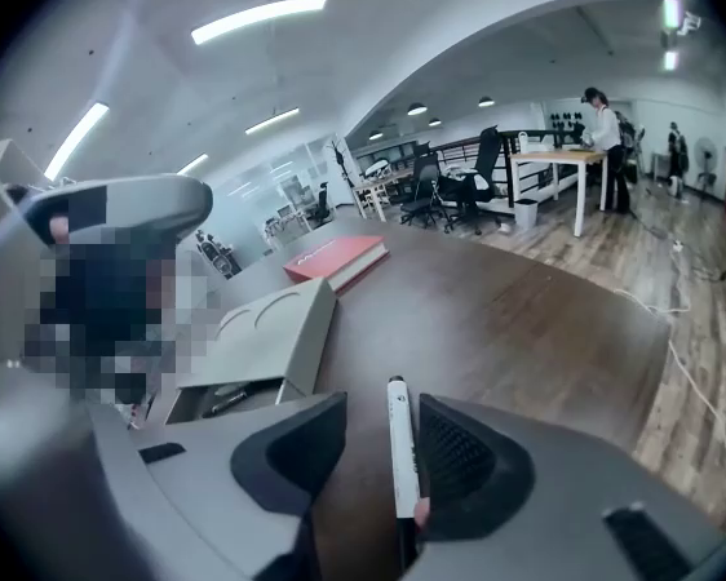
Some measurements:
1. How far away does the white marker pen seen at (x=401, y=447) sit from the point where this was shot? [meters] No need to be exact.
It's about 0.10 m away.
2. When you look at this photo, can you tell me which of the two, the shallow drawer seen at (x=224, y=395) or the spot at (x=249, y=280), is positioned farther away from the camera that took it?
The spot at (x=249, y=280) is further away.
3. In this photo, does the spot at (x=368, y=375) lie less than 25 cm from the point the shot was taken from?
Yes.
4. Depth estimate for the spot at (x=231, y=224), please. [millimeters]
It's 4322 mm away.
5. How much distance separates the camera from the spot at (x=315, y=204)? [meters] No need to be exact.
Approximately 5.02 m.
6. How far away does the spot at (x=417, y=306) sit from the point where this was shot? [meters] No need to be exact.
Maybe 0.24 m.
